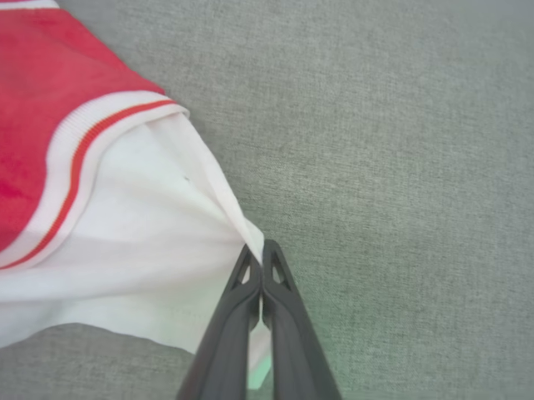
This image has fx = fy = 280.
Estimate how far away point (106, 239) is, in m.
0.11
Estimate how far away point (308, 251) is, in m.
0.14
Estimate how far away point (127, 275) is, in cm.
11.0
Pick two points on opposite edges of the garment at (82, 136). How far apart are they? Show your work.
Actual span ≈ 13.8 cm
Edge pixels: (82, 26), (82, 322)
Span in the image = 322 − 26 = 296 px
